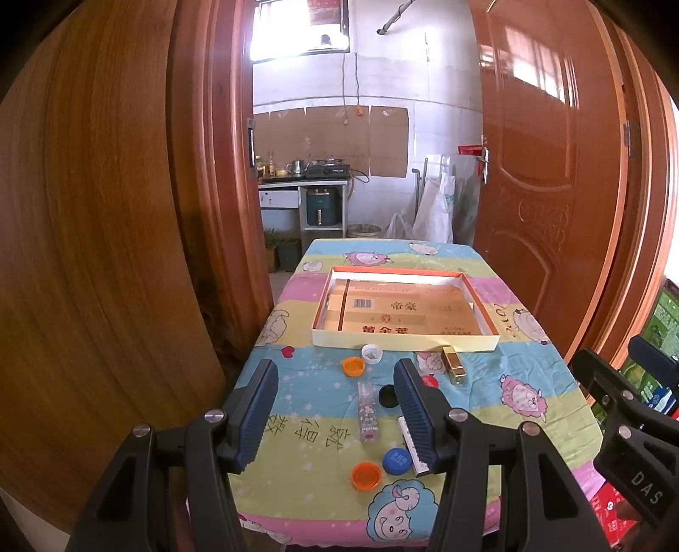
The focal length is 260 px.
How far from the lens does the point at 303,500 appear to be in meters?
0.195

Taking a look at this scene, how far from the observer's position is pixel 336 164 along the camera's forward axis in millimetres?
1702

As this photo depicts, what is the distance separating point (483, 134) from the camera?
3.049 feet

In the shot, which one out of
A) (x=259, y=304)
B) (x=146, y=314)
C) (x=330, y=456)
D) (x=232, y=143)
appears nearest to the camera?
(x=146, y=314)

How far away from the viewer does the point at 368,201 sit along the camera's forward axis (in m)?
2.189

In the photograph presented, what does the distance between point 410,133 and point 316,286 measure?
2060mm

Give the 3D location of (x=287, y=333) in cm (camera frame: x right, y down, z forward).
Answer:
(-8.2, 6.1, 41.9)

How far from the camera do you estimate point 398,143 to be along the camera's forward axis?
1.954m

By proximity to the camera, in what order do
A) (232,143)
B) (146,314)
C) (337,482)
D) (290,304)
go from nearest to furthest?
1. (146,314)
2. (337,482)
3. (232,143)
4. (290,304)

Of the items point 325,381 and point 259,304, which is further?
point 259,304

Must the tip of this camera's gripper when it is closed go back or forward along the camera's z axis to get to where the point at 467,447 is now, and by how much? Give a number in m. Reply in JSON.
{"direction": "back", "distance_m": 0.071}

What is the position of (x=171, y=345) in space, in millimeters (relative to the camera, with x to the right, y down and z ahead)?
(-171, 50, 226)

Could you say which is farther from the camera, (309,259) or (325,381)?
(309,259)

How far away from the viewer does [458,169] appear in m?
1.887

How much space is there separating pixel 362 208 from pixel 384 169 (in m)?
0.416

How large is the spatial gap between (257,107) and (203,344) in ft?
8.091

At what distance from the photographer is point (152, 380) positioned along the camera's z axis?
0.639 feet

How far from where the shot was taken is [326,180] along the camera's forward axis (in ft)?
5.565

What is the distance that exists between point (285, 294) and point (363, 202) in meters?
1.883

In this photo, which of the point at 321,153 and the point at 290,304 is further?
the point at 321,153

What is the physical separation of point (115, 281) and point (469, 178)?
2043 millimetres

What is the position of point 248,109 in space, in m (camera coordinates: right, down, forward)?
(-0.139, -0.292, 0.313)

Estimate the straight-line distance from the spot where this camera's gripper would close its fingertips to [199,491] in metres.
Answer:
0.094

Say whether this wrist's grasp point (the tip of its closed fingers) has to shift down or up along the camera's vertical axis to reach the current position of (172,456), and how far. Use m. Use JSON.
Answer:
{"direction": "down", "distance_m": 0.017}

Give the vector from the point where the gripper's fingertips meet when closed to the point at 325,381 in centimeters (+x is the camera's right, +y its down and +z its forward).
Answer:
(-1.5, 7.8, 20.4)

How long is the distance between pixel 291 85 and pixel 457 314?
2.407 m

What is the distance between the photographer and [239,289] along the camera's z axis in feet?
1.243
